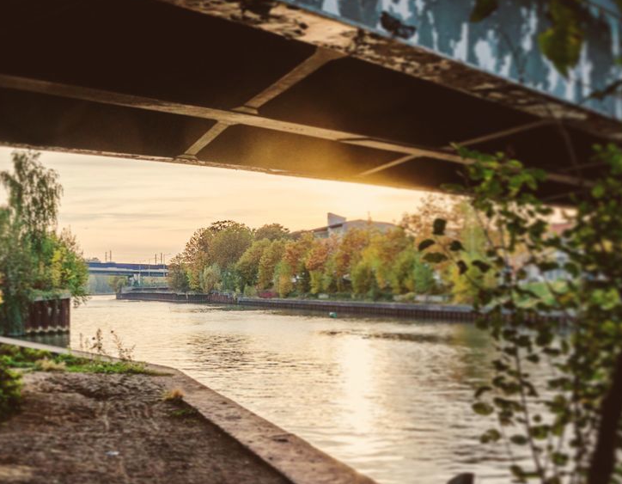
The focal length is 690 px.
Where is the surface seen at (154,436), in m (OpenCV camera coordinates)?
(-1.75, 2.16, 7.47)

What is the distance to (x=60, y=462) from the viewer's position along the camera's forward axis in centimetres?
605

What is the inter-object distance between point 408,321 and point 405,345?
2051cm

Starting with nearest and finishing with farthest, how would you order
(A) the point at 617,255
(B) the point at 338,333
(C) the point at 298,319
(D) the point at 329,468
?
(A) the point at 617,255
(D) the point at 329,468
(B) the point at 338,333
(C) the point at 298,319

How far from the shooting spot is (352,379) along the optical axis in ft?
49.9

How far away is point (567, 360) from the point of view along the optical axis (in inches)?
120

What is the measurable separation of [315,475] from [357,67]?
133 inches

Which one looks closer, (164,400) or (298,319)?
(164,400)

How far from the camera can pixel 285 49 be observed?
4773mm

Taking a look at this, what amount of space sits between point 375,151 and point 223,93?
2566 millimetres

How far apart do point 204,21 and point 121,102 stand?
110 cm

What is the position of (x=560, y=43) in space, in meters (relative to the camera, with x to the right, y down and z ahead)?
(0.65, -0.52, 1.95)

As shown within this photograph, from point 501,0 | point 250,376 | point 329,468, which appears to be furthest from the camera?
point 250,376

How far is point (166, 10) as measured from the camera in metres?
4.33

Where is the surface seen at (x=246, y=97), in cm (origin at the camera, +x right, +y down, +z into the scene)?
(-51, -110, 539)

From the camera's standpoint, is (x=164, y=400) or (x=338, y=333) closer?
(x=164, y=400)

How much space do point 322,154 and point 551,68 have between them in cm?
287

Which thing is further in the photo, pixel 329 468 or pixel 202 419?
pixel 202 419

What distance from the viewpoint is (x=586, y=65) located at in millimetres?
5460

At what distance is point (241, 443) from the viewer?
7.04 meters

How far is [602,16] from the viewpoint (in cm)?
554

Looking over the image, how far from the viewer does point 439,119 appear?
21.1 feet

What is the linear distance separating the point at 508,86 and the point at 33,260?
24.2 metres
